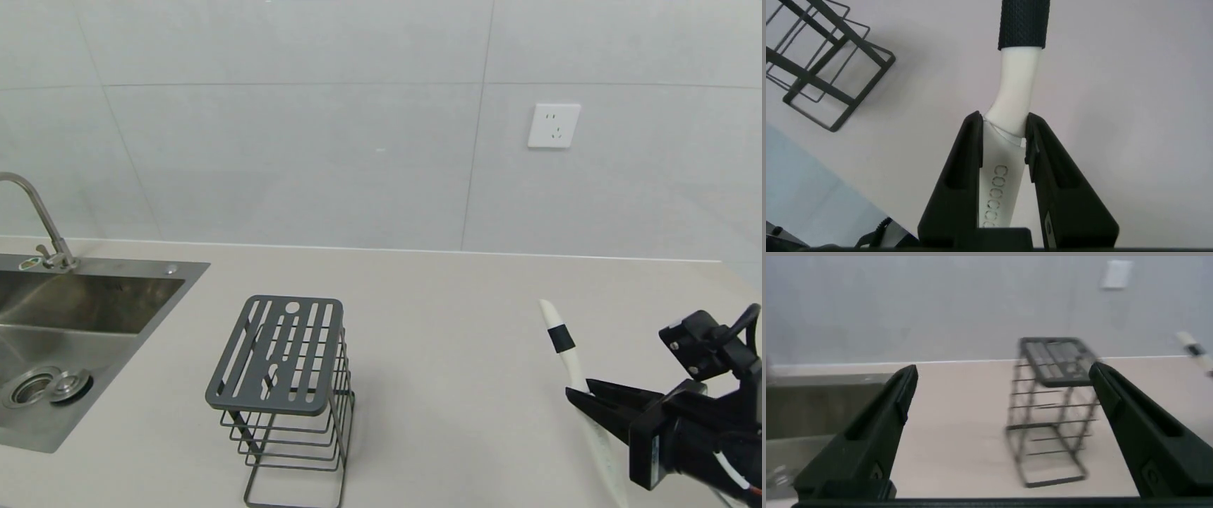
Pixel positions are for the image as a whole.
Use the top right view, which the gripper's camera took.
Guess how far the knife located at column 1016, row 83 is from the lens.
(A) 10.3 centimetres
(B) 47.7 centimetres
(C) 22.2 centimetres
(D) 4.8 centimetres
(A) 10.3 centimetres
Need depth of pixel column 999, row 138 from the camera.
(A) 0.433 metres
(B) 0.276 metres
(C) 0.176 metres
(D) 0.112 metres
(D) 0.112 metres
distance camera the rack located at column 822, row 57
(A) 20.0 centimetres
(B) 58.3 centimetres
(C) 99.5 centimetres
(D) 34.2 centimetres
(D) 34.2 centimetres
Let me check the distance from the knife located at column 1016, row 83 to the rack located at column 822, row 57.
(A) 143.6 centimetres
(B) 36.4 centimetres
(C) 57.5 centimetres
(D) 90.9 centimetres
(B) 36.4 centimetres
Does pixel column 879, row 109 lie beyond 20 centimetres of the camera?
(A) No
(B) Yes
(B) Yes
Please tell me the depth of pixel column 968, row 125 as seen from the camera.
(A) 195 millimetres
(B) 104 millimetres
(B) 104 millimetres
